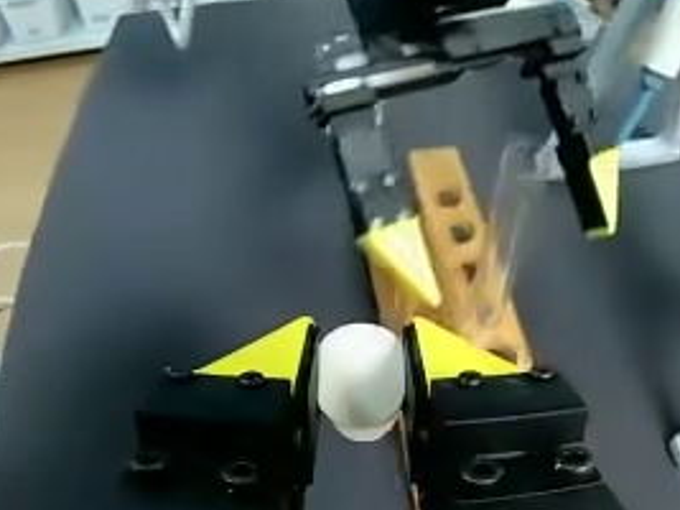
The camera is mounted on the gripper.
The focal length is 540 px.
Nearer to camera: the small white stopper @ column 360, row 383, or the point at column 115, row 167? The small white stopper @ column 360, row 383
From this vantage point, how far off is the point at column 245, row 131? 52.4 cm
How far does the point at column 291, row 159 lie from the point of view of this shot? 49.8 cm
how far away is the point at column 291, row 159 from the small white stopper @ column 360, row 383 40.6 cm
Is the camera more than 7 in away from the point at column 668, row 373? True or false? True
